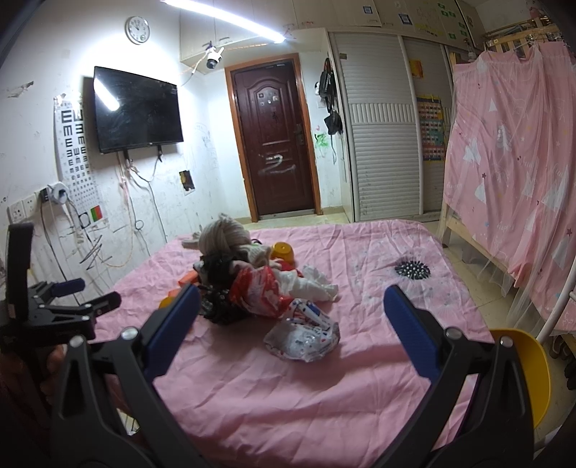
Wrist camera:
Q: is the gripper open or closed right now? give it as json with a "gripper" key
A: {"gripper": "open"}
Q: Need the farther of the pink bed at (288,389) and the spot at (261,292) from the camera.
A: the spot at (261,292)
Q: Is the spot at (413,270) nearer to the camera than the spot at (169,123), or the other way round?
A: the spot at (413,270)
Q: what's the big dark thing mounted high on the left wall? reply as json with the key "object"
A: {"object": "tv"}
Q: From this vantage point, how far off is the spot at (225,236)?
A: 28 cm
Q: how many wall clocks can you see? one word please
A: one
